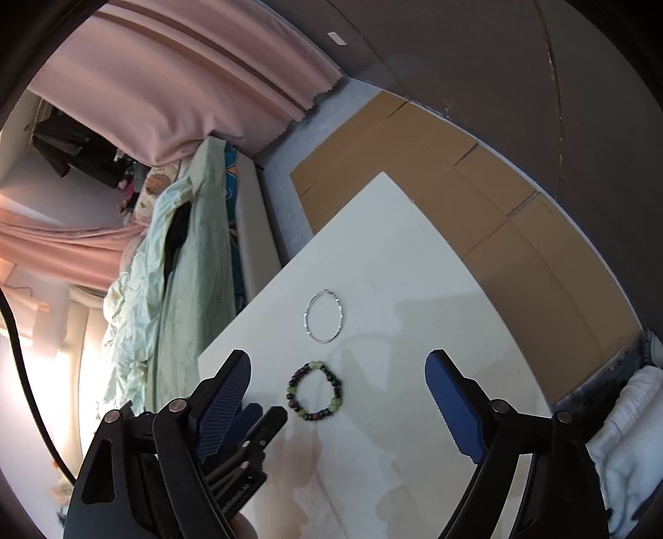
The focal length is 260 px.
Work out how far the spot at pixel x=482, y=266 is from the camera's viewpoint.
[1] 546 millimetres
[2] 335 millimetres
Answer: 1
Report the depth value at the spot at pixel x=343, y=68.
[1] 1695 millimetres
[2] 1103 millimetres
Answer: 2
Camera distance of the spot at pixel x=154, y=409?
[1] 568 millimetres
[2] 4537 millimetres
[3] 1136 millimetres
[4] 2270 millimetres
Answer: 1
